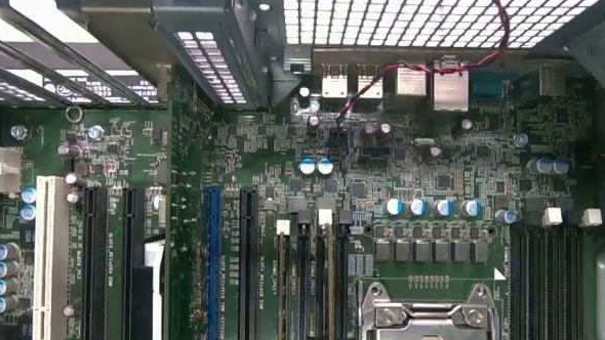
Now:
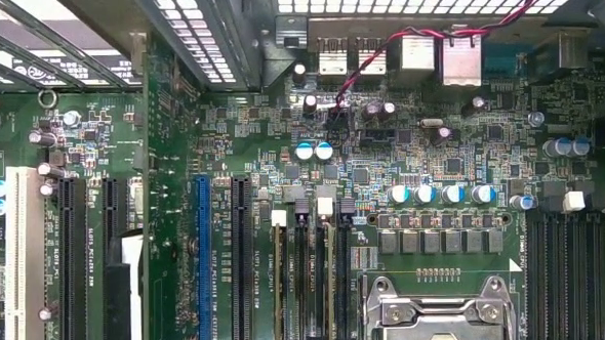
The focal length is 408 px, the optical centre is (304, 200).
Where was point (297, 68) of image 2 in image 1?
[302, 90]
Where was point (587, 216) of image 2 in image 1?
[564, 230]
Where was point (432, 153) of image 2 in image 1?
[424, 169]
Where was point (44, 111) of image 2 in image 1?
[71, 125]
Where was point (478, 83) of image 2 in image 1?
[465, 109]
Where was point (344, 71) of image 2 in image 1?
[344, 94]
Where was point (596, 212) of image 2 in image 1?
[573, 227]
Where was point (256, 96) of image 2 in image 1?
[264, 115]
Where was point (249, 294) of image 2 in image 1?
[255, 296]
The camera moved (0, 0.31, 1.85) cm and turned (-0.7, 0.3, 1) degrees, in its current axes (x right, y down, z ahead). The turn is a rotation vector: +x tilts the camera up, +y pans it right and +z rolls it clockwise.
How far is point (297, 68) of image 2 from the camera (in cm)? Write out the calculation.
In image 1: (302, 90)
Lens distortion: small
With the camera's turn undone = (302, 90) rotated by (0.7, -0.3, -1) degrees = (298, 85)
Parallax in y = 85 - 68 = 17 px
Pixels from centre = 85 - 200 = -115 px
Depth = (focal length * move down - pixels from centre * move ahead) / parallax = (408 * 0.31 - (-115) * 1.85) / 17 = (126.48 - (-212.75)) / 17 = 339.23 / 17 = 20.0 cm
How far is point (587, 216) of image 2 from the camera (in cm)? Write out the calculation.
In image 1: (564, 230)
Lens distortion: small
With the camera's turn undone = (564, 230) rotated by (0.7, -0.3, -1) degrees = (561, 220)
Parallax in x = 561 - 587 = -26 px
Pixels from centre = 561 - 304 = 257 px
Depth = (focal length * move right - pixels from centre * move ahead) / parallax = (408 * 0 - 257 * 1.85) / (-26) = (0 - 475.45) / (-26) = -475.45 / (-26) = 18.3 cm
